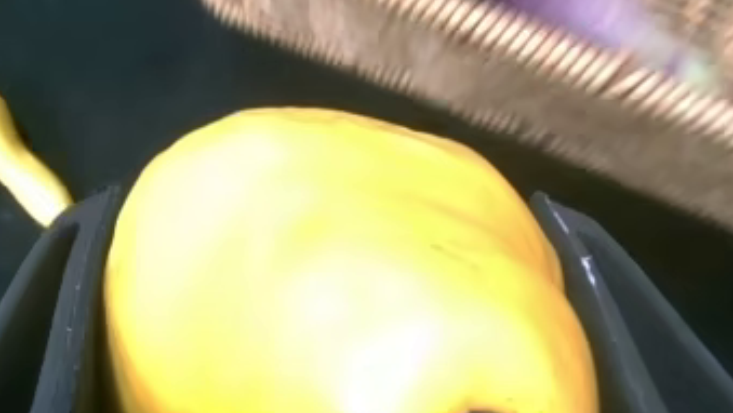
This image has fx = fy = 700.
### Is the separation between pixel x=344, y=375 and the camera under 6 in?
Yes

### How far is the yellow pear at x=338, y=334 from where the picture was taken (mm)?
75 mm

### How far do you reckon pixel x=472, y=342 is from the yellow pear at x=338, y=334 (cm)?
1.4 cm

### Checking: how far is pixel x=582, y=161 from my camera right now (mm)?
225 mm

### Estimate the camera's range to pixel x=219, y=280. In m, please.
0.087 m

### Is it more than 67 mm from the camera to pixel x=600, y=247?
Yes

